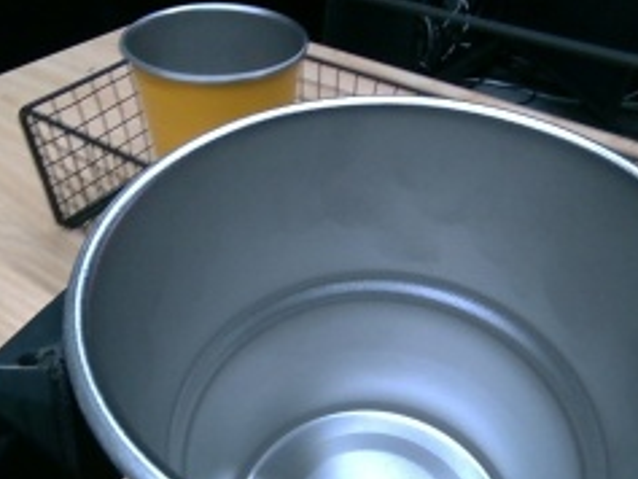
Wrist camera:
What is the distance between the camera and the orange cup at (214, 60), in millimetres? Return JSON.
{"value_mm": 318}
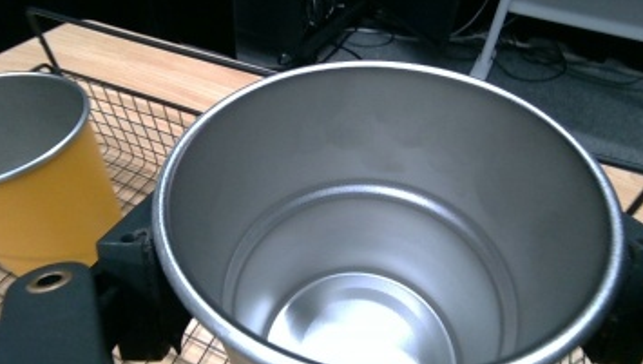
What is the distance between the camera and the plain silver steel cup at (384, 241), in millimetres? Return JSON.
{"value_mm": 124}
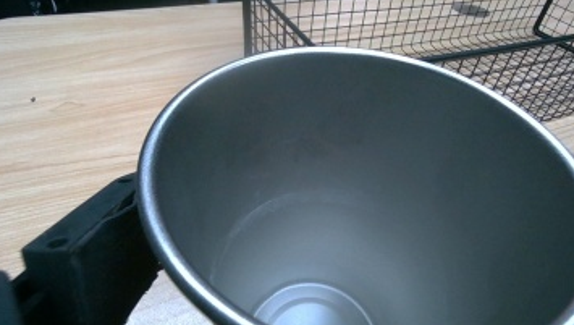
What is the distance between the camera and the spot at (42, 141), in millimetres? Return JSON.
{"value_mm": 230}
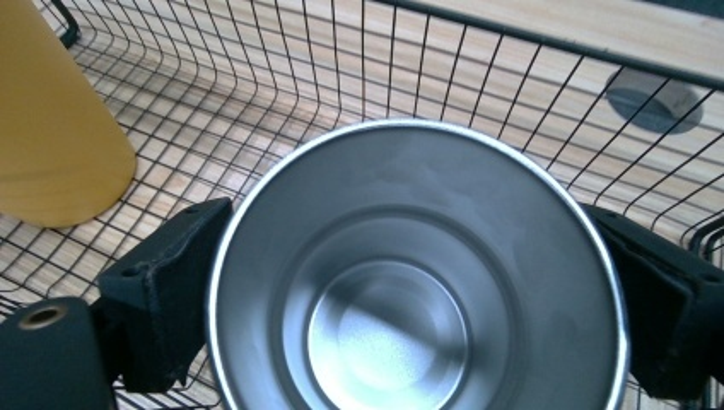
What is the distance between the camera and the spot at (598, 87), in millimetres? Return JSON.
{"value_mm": 208}
